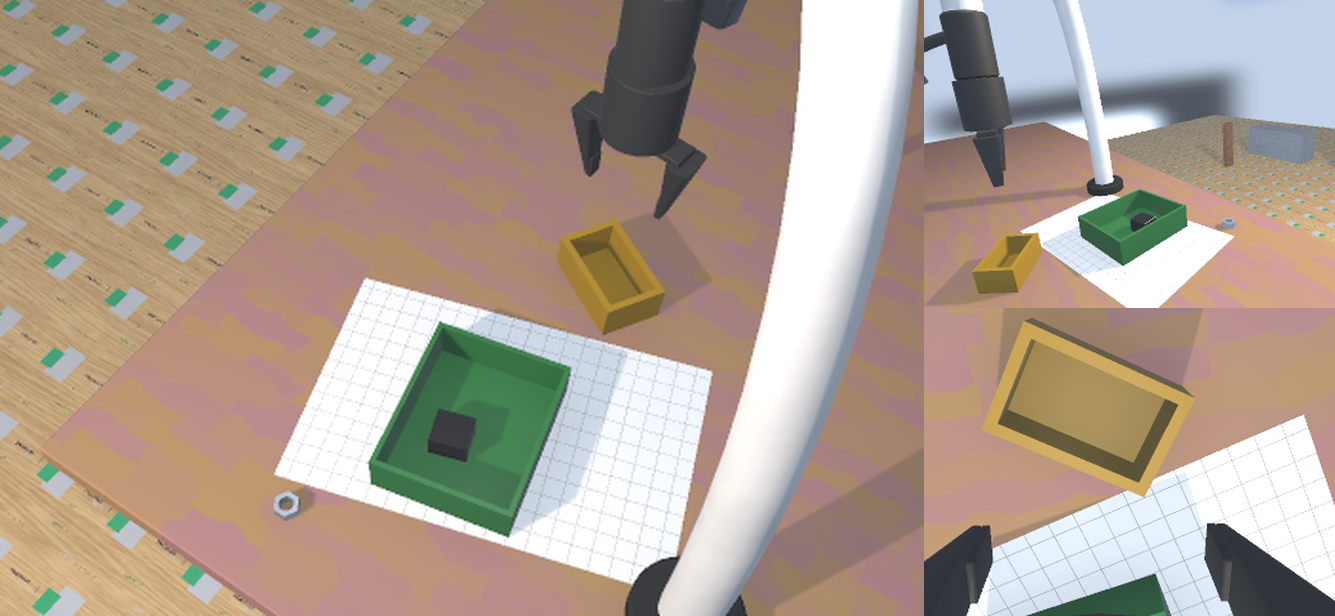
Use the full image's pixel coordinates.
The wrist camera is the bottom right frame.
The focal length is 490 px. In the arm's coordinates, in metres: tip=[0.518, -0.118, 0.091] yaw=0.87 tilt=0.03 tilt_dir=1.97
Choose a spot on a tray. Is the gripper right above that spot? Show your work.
Tray: pixel (1086, 407)
Spot straight below the gripper: (1094, 424)
Offset right in the image ≈ -0.004 m
Offset up in the image ≈ 0.010 m
Image right, in the arm's axes = (cos(yaw), sin(yaw)) = (cos(0.87), sin(0.87)) = (0.645, 0.764)
Image up, in the arm's axes = (-sin(yaw), cos(yaw)) = (-0.764, 0.645)
Move = offset right × image right + offset up × image up = -0.004 × (0.645, 0.764) + 0.010 × (-0.764, 0.645) = (-0.010, 0.003) m
Goal = tip + move = (0.518, -0.118) + (-0.010, 0.003) = (0.508, -0.115) m
Length of the move = √((-0.010)² + 0.003²) = 0.010 m
Lined up (within 0.02 m)? 0.010 < 0.02, so yes
